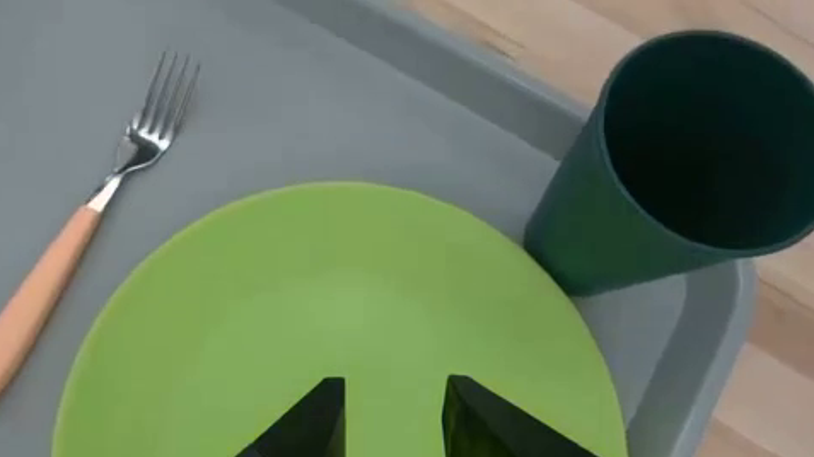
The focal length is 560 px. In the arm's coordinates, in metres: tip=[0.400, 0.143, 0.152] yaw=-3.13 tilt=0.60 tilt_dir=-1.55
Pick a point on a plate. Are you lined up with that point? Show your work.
Plate: pixel (354, 321)
Going straight down, the gripper lands at: (364, 424)
Gap right in the image ≈ -0.004 m
Gap up in the image ≈ 0.048 m
Image right, in the arm's axes = (cos(yaw), sin(yaw)) = (cos(-3.13), sin(-3.13)) = (-1.000, -0.012)
Image up, in the arm's axes = (-sin(yaw), cos(yaw)) = (0.012, -1.000)
Move = gap right × image right + gap up × image up = -0.004 × (-1.000, -0.012) + 0.048 × (0.012, -1.000) = (0.005, -0.048) m
Goal = tip + move = (0.400, 0.143) + (0.005, -0.048) = (0.405, 0.095) m
Distance to move = √(0.005² + (-0.048)²) = 0.048 m
Lined up (within 0.02 m)? 0.048 ≥ 0.02, so no
